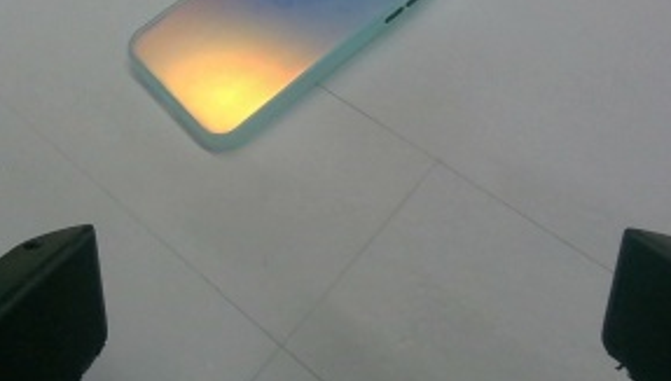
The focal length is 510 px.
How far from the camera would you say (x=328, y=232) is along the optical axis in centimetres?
19.2

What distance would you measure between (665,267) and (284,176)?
14.2 cm

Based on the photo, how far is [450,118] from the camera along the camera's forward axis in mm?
212

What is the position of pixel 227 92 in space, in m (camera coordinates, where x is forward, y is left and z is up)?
(0.210, 0.045, 0.040)

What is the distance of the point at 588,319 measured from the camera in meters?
0.175

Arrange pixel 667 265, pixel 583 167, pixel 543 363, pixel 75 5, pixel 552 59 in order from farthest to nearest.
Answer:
pixel 75 5
pixel 552 59
pixel 583 167
pixel 543 363
pixel 667 265

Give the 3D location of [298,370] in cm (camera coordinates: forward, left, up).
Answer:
(17.0, 1.3, -6.2)

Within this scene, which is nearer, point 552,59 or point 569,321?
point 569,321

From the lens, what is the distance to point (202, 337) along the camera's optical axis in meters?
0.176

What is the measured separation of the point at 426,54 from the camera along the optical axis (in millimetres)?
226

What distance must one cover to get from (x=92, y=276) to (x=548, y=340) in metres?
0.148

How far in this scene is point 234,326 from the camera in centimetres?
17.8

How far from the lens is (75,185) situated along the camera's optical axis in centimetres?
20.5

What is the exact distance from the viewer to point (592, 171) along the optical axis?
199 mm

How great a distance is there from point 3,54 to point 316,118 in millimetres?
157

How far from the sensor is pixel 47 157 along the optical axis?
21.1 centimetres

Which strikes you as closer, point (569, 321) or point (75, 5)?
point (569, 321)

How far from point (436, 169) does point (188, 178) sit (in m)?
0.099

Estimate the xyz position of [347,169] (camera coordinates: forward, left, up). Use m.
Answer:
(0.203, -0.004, 0.008)

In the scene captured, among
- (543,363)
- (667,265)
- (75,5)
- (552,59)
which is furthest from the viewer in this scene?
(75,5)

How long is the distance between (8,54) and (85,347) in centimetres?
21.6

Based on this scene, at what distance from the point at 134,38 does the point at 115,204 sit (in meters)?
0.080

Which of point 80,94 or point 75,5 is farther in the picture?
point 75,5
